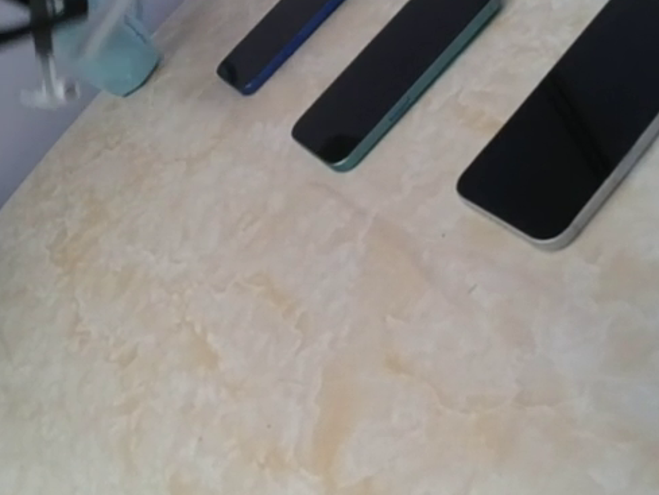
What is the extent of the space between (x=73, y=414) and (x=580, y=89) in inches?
14.02

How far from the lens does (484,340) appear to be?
0.918ft

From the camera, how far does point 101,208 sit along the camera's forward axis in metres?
0.557

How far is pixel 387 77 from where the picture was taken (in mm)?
405

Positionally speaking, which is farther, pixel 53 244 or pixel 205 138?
pixel 53 244

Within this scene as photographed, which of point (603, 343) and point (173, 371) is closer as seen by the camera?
point (603, 343)

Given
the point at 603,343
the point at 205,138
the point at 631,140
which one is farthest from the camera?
the point at 205,138

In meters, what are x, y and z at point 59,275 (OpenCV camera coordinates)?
(-0.219, 0.023, 0.538)

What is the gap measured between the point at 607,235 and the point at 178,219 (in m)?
0.299

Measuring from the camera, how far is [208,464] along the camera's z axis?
13.09 inches

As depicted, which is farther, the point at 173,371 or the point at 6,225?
the point at 6,225

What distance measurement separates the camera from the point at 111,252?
506mm

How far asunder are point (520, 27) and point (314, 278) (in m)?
0.184

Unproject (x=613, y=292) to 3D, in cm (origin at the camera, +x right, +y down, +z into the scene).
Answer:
(11.1, 1.8, 25.6)

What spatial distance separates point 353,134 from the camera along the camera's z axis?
15.52 inches

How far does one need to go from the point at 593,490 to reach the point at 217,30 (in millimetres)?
528

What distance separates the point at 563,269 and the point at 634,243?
31mm

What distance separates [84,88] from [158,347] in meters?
0.441

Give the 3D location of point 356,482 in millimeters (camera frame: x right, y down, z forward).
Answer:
(11, 98, 278)

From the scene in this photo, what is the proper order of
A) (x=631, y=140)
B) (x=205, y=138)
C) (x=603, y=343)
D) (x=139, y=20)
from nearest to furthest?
(x=603, y=343) < (x=631, y=140) < (x=205, y=138) < (x=139, y=20)

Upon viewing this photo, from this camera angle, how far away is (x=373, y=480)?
274 mm

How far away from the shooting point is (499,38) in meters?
0.378

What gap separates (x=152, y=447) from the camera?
36.3 centimetres
